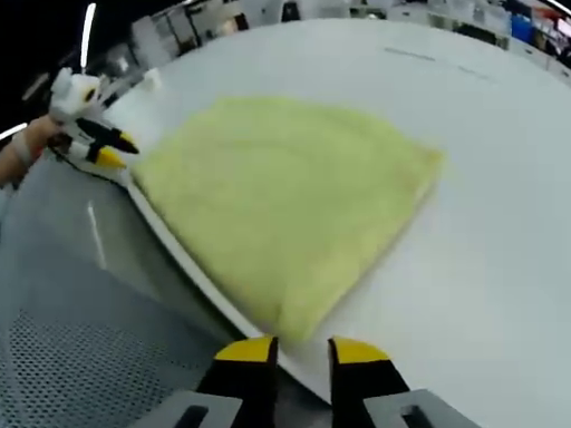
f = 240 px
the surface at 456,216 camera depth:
145 mm
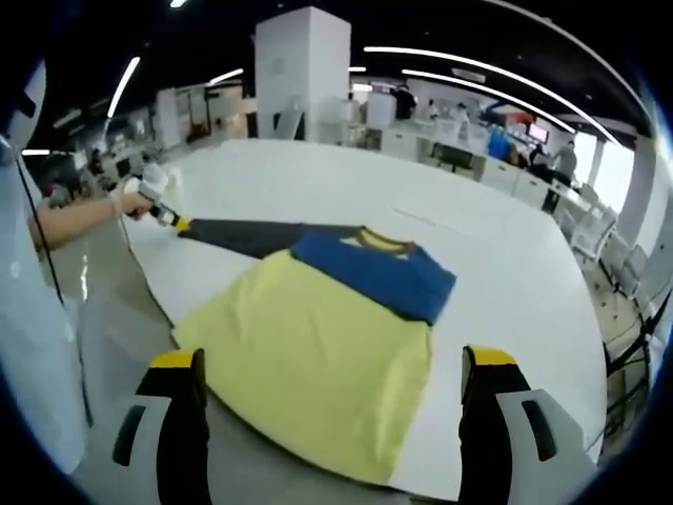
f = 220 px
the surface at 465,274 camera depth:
407 mm
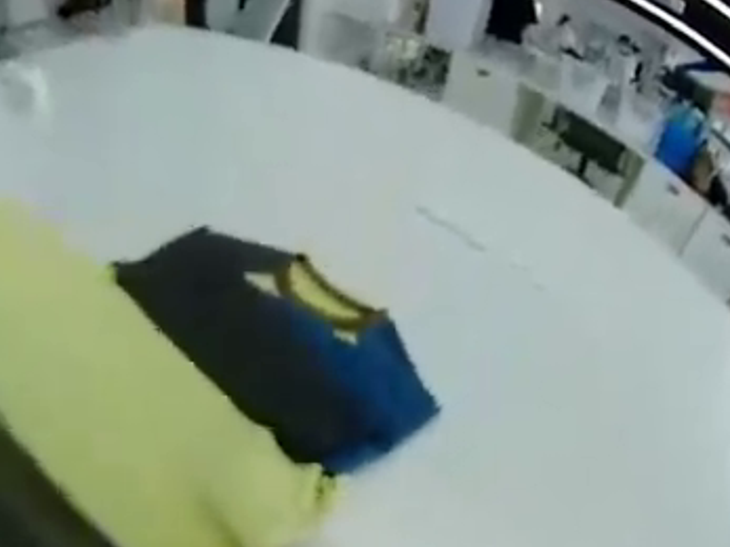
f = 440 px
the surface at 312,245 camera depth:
561 mm
